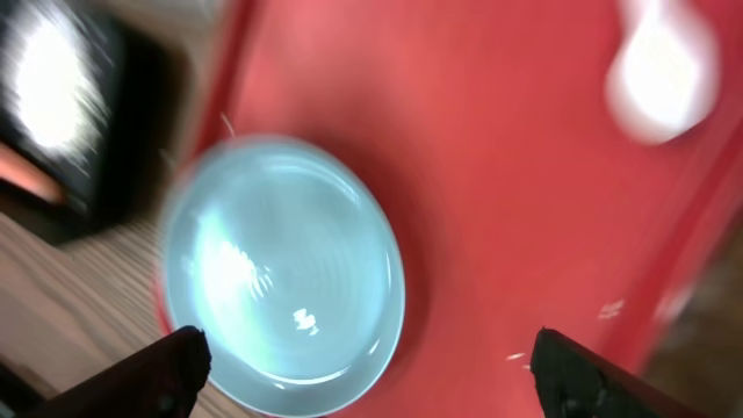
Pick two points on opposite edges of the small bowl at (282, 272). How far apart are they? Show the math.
Physical size ≈ 18.5 cm
Edges: (203, 159), (363, 393)
Size in pixels = sqrt((363 - 203)^2 + (393 - 159)^2) = 283 px
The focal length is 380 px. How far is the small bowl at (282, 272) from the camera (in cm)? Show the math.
Distance = focal length * physical size / size in pixels = 380 * 18.5 / 283 = 24.8 cm
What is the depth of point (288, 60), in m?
0.251
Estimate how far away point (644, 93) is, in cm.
18.2
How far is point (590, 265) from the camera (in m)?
0.201
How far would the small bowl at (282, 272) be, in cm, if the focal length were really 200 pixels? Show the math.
Distance = focal length * physical size / size in pixels = 200 * 18.5 / 283 = 13.1 cm
